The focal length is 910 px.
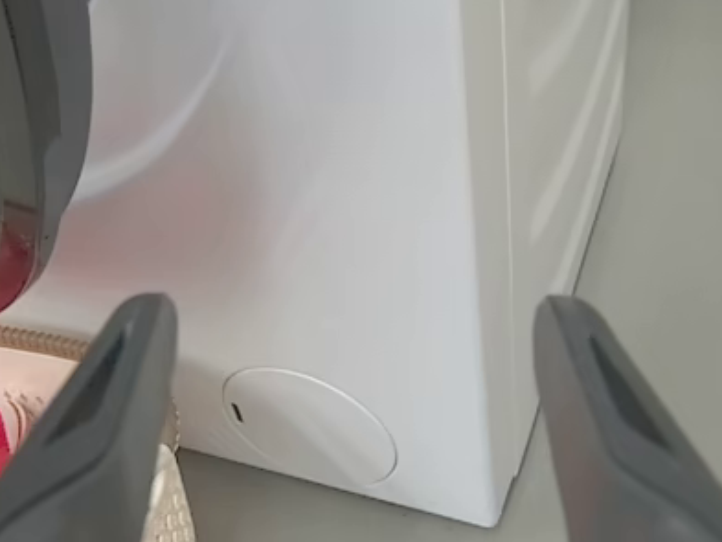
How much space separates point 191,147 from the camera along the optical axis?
377 millimetres

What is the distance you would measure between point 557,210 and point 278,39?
241 mm

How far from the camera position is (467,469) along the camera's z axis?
0.464 m

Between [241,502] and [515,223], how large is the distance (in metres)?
0.254

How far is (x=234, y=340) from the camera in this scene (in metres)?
0.461

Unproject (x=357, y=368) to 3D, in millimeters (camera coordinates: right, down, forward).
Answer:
(-1, 46, 440)

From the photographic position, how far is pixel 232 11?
327mm

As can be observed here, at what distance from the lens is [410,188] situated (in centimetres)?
34.9

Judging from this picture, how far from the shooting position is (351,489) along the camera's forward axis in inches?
20.43

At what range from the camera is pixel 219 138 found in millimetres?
368

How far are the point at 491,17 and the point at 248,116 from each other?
0.102 m

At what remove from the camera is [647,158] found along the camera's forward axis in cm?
73.2

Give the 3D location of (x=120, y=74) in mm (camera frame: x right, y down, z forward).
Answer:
(-104, -85, 384)

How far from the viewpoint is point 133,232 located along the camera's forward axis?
0.432 metres

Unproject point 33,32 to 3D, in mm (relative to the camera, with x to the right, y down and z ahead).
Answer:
(-91, -67, 244)
